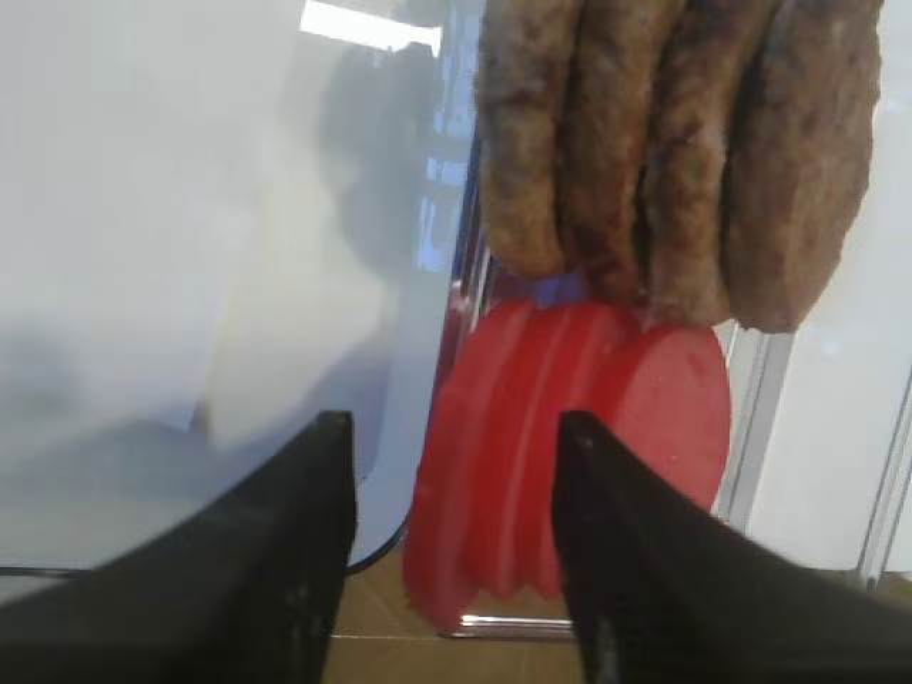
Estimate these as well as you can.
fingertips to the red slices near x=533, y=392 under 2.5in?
yes

